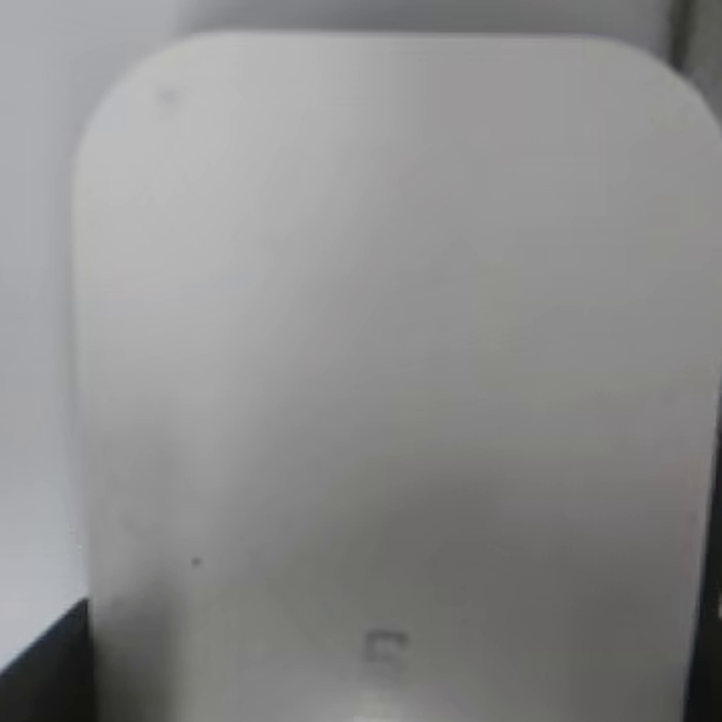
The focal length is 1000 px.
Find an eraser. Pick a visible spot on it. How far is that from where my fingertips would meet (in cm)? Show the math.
Where the fingertips would meet: pixel (381, 660), depth ≈ 12.1 cm
Eraser: pixel (387, 407), depth ≈ 9.4 cm
Forward = object depth − fingertip depth = 9.4 − 12.1 = -2.7 cm
Right of the fingertips ≈ 0.1 cm
Down from the fingertips ≈ -3.0 cm
Distance = √(forward² + right² + down²) = √((-2.7)² + 0.1² + (-3.0)²) = 4.0 cm
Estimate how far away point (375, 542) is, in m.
0.096
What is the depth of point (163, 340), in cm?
9.4
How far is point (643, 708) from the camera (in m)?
0.101
